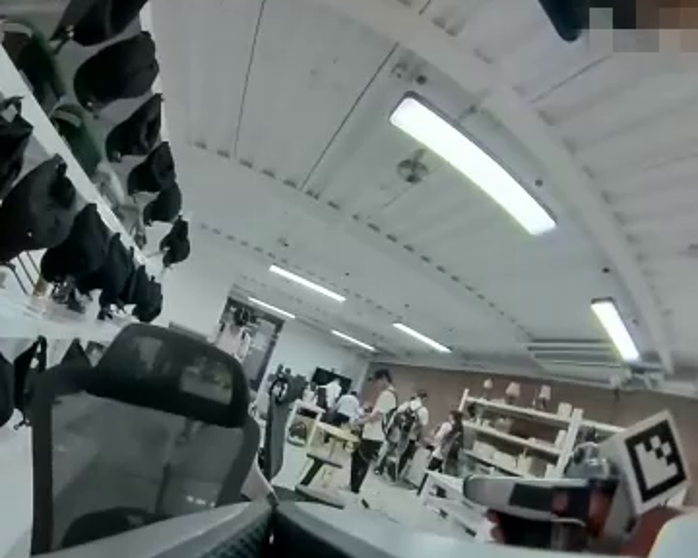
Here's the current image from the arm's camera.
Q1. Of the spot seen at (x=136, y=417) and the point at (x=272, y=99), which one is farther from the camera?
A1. point at (x=272, y=99)

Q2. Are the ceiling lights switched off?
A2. no

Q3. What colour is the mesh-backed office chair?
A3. black

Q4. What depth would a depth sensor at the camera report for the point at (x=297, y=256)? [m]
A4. 4.45

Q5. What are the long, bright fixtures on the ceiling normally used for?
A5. lighting the room

